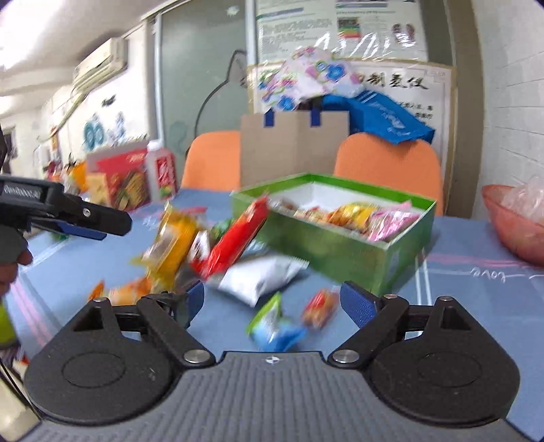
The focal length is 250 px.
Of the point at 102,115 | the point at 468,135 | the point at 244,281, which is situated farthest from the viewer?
the point at 102,115

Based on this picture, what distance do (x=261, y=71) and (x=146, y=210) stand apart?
0.860 meters

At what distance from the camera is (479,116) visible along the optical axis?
71.2 centimetres

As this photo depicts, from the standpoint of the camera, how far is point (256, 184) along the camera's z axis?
0.973 meters

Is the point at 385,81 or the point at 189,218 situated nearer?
the point at 189,218

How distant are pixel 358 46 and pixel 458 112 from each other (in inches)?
19.70

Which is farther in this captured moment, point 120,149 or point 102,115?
point 102,115

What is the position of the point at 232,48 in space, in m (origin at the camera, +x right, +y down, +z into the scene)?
(-0.219, -0.889, 1.080)

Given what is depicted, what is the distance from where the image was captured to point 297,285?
0.936 ft

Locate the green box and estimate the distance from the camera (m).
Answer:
(340, 251), 0.263 m

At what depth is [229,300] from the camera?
26.5cm

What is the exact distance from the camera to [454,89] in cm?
72.8

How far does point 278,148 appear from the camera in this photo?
905mm

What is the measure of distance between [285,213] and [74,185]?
2148 mm

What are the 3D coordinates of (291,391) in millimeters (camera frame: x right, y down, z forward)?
(4, 36, 44)

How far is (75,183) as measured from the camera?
1619 mm

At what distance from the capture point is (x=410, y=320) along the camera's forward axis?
77mm

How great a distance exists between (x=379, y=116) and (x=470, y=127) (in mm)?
483
